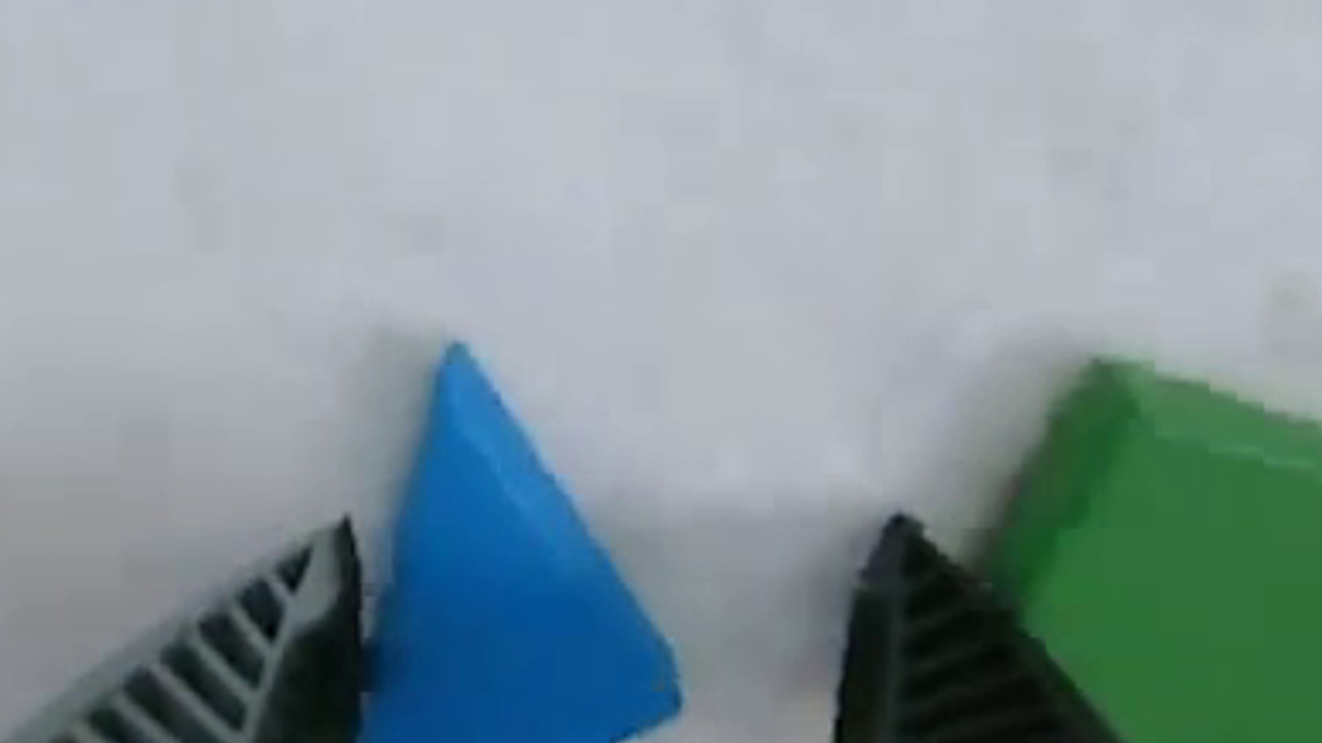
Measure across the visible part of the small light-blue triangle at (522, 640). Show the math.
Real span ≈ 2.3 cm
Opposite edges: (377, 608), (676, 675)
Apparent span = sqrt((676 - 377)^2 + (675 - 608)^2) = 306 px
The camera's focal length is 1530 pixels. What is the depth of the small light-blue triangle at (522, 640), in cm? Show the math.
Distance from the camera = focal length * real span / apparent span = 1530 * 2.3 / 306 = 11.5 cm
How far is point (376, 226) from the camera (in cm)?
11.2
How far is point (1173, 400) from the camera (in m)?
0.108
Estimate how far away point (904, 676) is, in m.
0.101
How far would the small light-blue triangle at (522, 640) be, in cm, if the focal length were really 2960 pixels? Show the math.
Distance from the camera = focal length * real span / apparent span = 2960 * 2.3 / 306 = 22.2 cm
